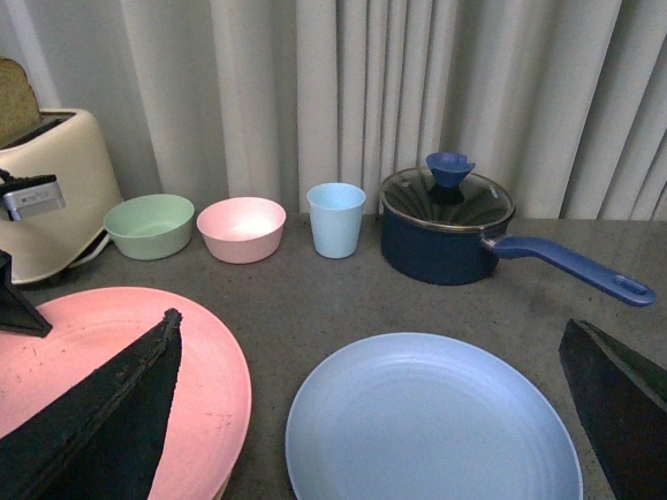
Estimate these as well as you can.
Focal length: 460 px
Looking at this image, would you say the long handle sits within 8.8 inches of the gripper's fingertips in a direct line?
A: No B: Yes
A
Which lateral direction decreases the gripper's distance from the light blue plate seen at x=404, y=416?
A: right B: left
A
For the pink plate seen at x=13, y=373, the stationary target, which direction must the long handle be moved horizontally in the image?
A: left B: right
A
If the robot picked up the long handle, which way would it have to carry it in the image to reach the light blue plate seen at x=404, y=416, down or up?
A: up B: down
B
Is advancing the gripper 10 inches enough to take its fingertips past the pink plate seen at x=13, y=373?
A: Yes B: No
A
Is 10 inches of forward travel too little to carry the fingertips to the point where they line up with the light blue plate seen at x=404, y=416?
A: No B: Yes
A
